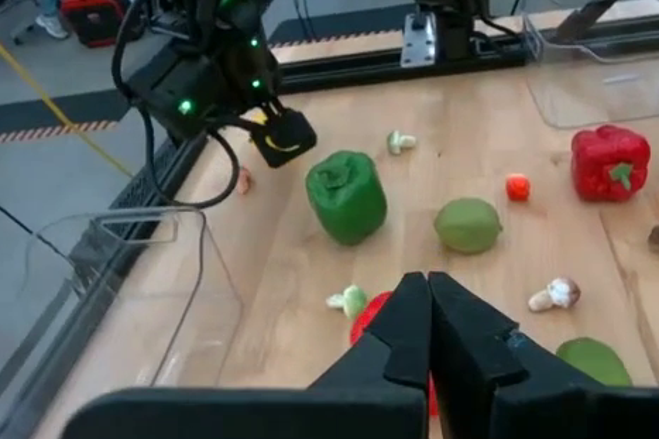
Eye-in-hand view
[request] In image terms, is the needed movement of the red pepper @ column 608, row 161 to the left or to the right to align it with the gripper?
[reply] left
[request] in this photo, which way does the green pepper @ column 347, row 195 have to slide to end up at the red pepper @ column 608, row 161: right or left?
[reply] right
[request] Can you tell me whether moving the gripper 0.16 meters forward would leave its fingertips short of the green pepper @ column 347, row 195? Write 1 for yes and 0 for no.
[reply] 1
